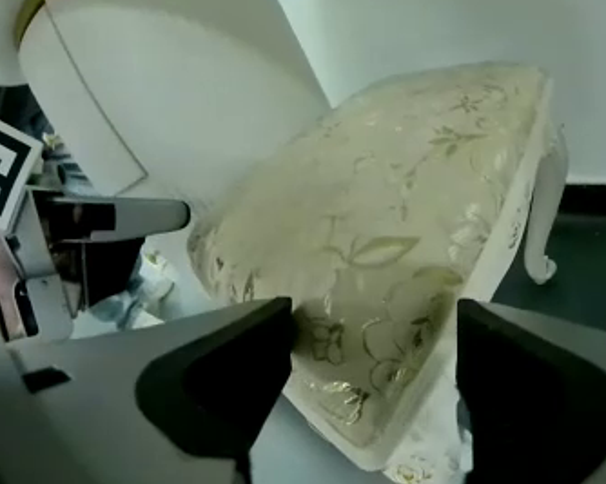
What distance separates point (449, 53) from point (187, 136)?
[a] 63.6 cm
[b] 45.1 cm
[b]
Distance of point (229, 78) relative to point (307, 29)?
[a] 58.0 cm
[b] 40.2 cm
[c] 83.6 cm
[b]
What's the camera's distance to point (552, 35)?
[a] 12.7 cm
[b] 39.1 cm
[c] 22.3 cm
[c]
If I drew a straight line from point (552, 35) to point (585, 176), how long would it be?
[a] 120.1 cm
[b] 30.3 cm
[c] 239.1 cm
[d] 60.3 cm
[b]
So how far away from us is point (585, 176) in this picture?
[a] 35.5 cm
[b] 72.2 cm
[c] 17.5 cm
[a]
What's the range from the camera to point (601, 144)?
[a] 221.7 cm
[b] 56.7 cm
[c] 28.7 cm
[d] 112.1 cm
[c]
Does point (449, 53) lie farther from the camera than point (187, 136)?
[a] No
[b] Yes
[b]
